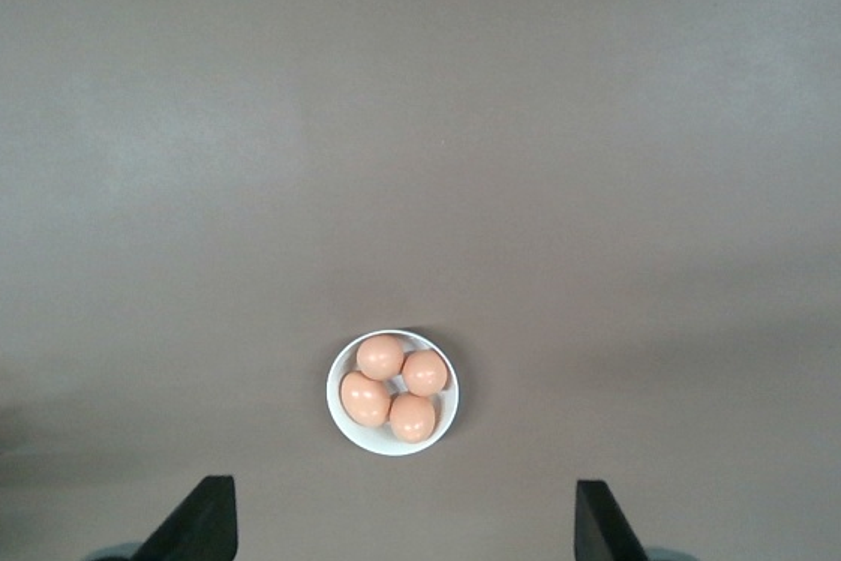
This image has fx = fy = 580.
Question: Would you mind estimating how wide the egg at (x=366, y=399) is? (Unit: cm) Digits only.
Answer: 4.5

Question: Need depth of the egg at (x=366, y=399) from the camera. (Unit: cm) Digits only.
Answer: 52.1

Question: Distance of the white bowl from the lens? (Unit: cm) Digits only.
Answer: 53.5

